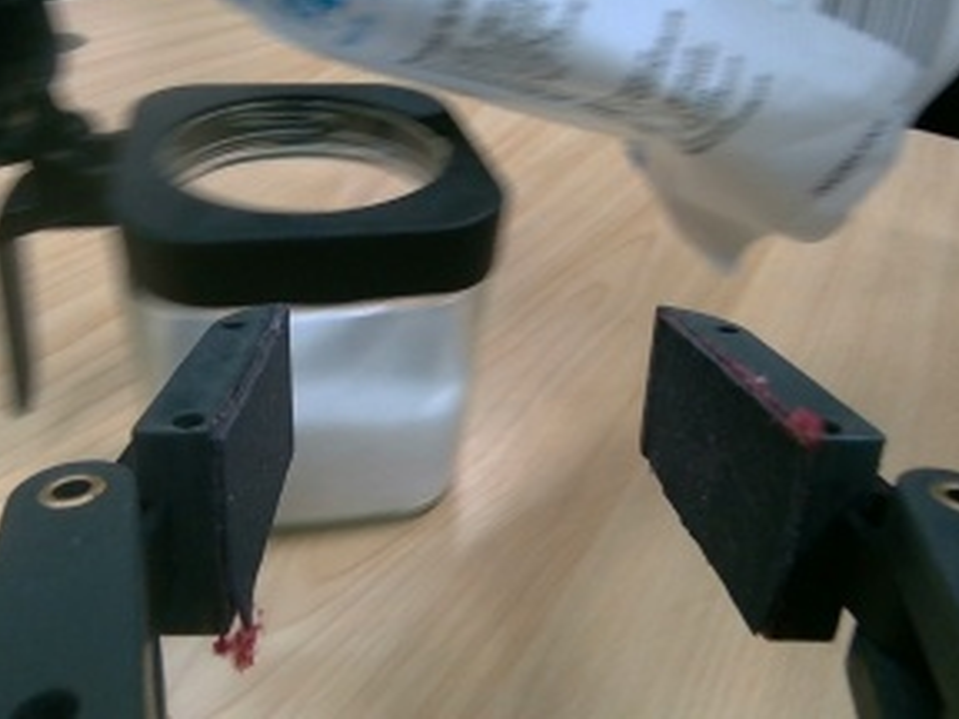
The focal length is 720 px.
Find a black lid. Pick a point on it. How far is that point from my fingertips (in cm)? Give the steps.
Where the fingertips would meet: pixel (466, 361), depth ~ 11.2 cm
Black lid: pixel (214, 254), depth ~ 11.6 cm
Ahead = object depth - fingertip depth = 11.6 - 11.2 = 0.4 cm
Right of the fingertips ~ -4.0 cm
Down from the fingertips ~ -1.7 cm
Straight-line distance = sqrt(ahead**2 + right**2 + down**2) = sqrt(0.4**2 + (-4.0)**2 + (-1.7)**2) = 4.4 cm
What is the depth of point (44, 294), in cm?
23.6
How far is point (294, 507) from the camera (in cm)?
16.2
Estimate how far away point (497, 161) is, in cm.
34.1
